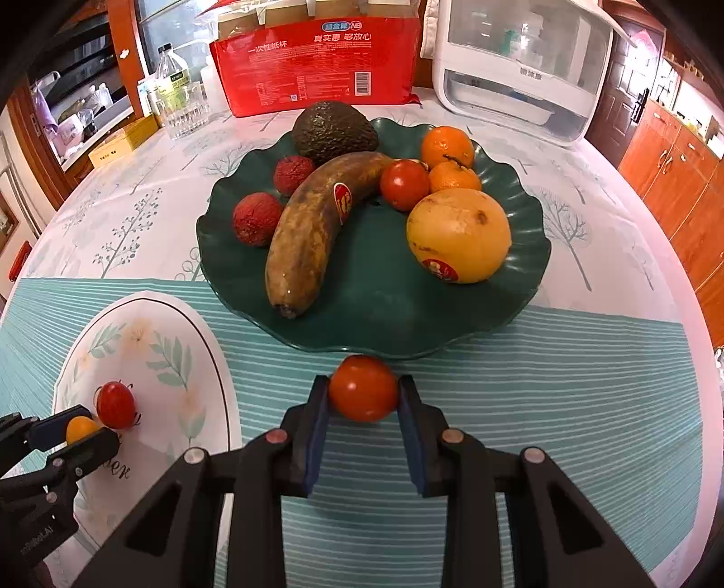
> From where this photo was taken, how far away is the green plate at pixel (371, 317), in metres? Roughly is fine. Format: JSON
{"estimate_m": 0.13}
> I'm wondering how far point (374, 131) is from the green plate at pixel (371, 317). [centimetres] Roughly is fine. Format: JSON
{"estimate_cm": 16}
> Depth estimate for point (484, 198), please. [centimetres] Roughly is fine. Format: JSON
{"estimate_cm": 12}
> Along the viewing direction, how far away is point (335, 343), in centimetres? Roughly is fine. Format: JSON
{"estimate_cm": 11}
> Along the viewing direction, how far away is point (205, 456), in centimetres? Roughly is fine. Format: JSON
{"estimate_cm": 6}
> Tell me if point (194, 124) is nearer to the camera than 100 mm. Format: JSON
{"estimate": false}
